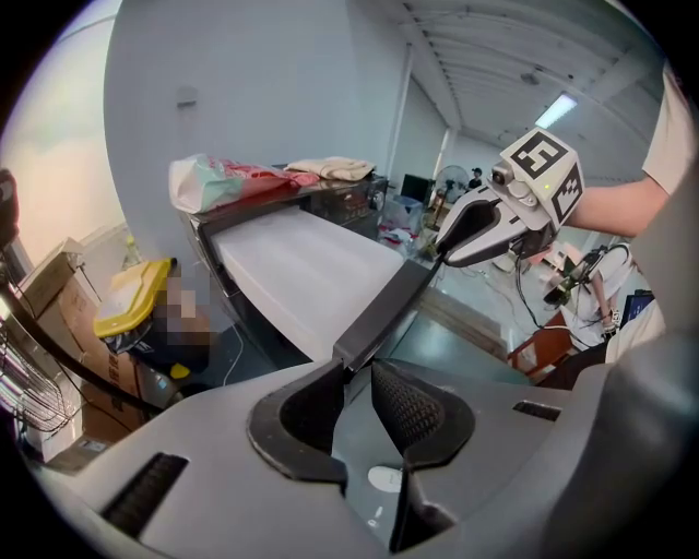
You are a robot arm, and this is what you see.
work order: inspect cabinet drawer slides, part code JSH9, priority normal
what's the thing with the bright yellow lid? it looks like a trash bin.
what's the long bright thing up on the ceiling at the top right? a ceiling light
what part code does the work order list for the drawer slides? the part code listed is JSH9.
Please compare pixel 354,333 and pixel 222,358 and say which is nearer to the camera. Pixel 354,333
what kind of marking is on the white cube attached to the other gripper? it has black and white square marker patterns, like fiducial tags.
